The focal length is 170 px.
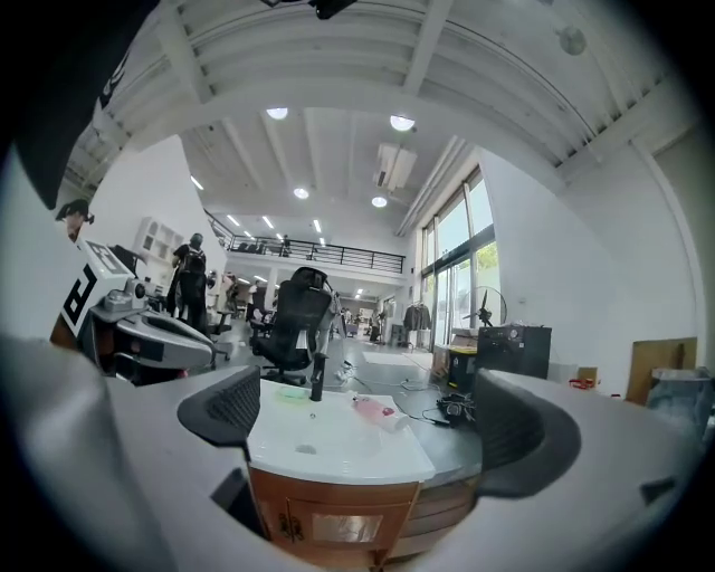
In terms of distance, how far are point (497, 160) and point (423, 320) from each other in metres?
4.533

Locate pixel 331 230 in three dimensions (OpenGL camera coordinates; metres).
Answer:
(-1.448, 2.701, -7.359)

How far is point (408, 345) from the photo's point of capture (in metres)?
6.137

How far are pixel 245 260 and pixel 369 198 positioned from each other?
6201 millimetres

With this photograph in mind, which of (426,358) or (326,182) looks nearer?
(426,358)

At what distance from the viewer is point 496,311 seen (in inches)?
94.52

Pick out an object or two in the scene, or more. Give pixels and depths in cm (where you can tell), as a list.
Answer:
- bottle [378,413]: 47.5 cm
- wooden cabinet [334,525]

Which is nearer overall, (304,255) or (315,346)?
(315,346)

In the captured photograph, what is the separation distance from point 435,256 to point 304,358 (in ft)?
17.390

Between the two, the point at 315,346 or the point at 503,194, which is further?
the point at 503,194

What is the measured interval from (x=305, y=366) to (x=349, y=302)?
6611mm

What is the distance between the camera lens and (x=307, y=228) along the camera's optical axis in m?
7.506

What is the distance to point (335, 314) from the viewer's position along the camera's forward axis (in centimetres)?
290.9

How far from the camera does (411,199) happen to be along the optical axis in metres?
6.101

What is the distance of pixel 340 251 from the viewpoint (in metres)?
7.476

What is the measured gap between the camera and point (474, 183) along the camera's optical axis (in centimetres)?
351.5

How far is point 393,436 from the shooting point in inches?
15.95

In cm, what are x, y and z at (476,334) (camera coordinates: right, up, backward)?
(194.3, -76.4, -253.3)
